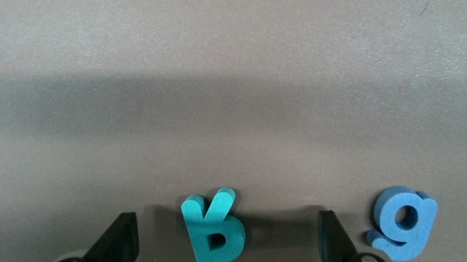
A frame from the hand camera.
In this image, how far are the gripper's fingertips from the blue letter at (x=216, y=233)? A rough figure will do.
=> That's about 18 mm.
